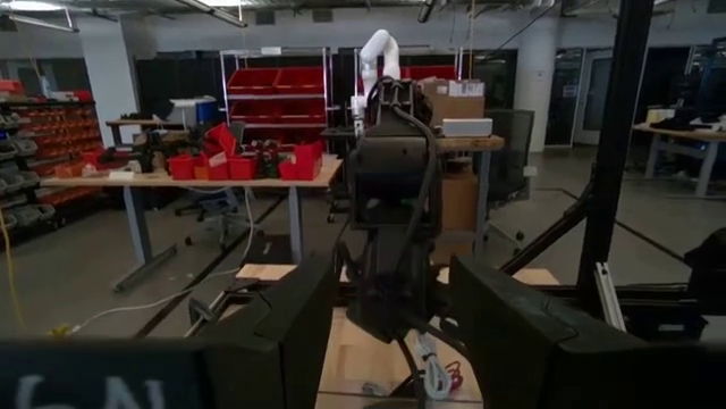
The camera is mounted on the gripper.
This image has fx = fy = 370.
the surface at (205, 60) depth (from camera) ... 4.69 m.
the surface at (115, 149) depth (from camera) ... 2.53 m.
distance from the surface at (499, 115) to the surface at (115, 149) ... 2.89 m.
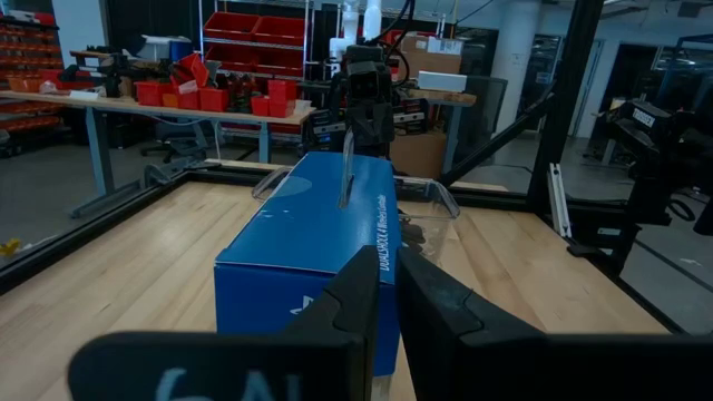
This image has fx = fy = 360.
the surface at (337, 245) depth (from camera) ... 0.15 m.
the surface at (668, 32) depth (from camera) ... 4.73 m.
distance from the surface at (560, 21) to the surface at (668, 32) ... 1.32 m.
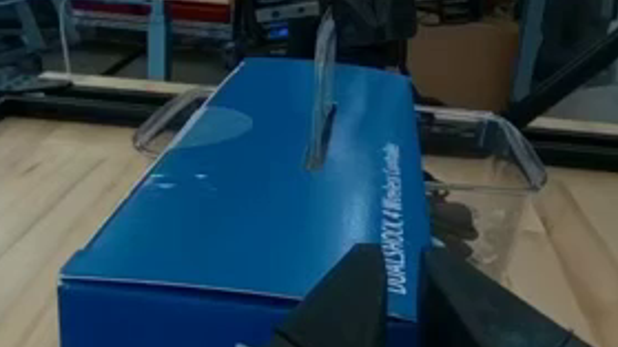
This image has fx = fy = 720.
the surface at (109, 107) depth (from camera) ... 0.78 m.
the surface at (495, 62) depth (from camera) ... 2.34 m.
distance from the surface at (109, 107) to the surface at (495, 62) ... 1.80 m.
